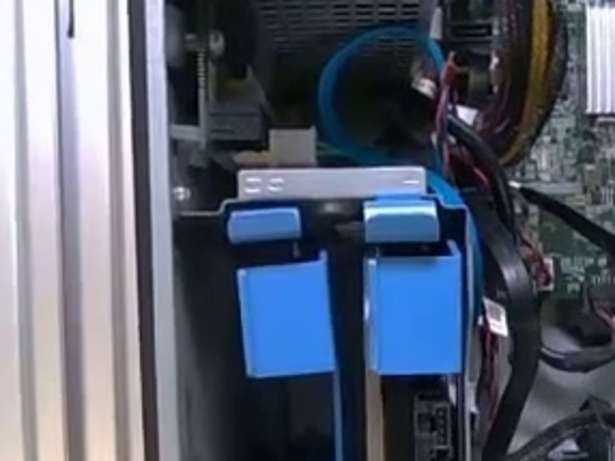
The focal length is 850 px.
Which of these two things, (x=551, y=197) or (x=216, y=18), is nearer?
(x=216, y=18)

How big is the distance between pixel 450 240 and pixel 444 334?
23mm

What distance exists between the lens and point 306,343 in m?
0.20

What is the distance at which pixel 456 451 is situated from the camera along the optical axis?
195 millimetres

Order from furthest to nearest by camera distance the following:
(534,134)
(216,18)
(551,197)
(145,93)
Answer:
(551,197)
(534,134)
(216,18)
(145,93)

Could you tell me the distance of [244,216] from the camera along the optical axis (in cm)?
19.5

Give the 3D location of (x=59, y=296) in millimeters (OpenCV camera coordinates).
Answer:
(-102, 28, 361)

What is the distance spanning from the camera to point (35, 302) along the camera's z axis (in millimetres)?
361

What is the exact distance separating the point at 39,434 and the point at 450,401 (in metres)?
0.22

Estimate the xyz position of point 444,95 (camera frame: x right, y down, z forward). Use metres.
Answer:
(0.039, -0.038, 0.247)

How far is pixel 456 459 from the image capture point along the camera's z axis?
7.66 inches

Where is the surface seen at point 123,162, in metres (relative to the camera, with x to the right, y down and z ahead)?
(-0.075, -0.027, 0.364)

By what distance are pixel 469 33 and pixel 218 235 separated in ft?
0.54

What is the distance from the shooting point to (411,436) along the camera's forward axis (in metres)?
0.19

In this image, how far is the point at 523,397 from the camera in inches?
9.32

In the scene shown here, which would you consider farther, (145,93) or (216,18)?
(216,18)

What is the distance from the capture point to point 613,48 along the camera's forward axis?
0.33 m

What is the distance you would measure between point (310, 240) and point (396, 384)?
0.04 metres

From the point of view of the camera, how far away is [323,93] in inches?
10.47

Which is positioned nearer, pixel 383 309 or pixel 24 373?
pixel 383 309

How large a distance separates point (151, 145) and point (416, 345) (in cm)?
7.4

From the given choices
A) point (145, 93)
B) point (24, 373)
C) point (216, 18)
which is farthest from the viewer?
point (24, 373)

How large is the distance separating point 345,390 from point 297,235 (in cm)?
4.6
